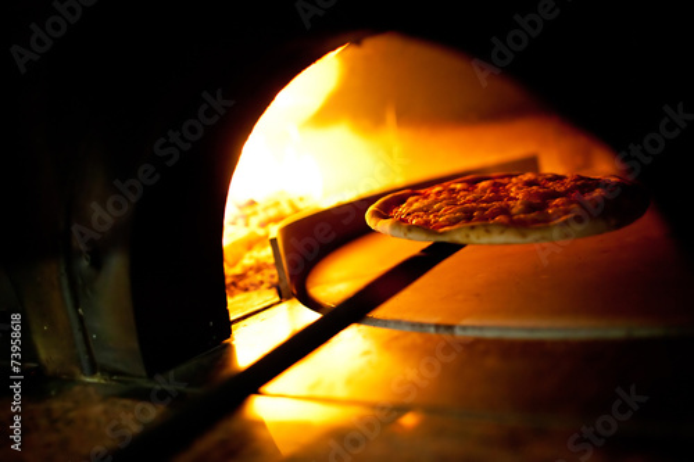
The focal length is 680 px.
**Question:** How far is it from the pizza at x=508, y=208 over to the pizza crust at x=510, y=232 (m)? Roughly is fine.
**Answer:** It's about 0.09 m.

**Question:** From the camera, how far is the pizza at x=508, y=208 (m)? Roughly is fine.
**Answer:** Approximately 0.79 m.

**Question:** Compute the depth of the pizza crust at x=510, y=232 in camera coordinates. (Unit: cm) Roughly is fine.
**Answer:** That's 71 cm.

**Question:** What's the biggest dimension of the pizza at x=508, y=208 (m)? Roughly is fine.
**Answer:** It's 0.32 m long.

